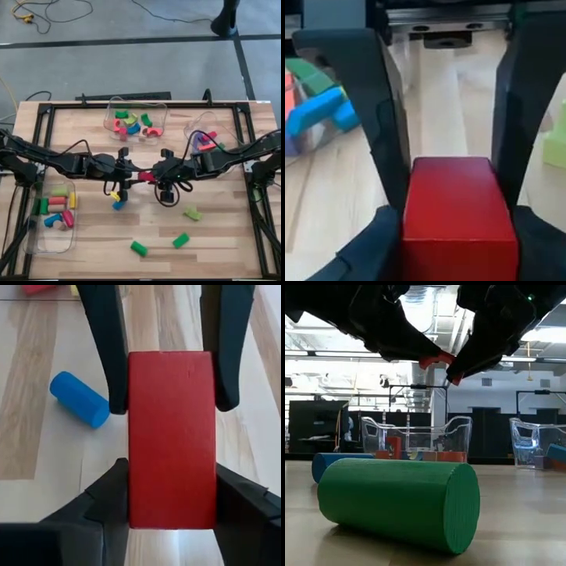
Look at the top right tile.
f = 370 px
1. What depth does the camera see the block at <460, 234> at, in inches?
Around 3.6 in
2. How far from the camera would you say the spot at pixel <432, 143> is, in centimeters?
Around 37.2 cm
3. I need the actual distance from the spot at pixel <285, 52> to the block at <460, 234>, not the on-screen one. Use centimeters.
Around 12.1 cm
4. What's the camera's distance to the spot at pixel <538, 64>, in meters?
Around 0.124 m
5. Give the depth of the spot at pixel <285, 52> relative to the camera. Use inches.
Around 6.6 in
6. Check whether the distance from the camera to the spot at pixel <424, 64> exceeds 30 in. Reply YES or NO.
NO
